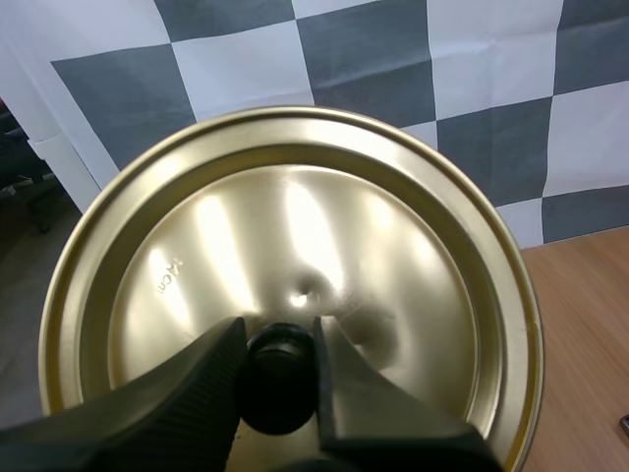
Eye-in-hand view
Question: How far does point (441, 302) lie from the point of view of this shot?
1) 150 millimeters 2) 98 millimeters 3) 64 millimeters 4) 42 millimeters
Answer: 1) 150 millimeters

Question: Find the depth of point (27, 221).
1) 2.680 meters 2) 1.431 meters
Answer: 1) 2.680 meters

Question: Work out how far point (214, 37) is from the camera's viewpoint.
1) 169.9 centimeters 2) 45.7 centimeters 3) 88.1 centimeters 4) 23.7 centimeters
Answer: 2) 45.7 centimeters

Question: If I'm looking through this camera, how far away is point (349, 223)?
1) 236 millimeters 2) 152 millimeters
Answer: 2) 152 millimeters

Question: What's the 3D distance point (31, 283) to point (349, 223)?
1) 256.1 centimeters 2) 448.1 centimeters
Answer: 1) 256.1 centimeters

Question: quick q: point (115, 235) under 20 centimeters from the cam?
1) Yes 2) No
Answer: 1) Yes

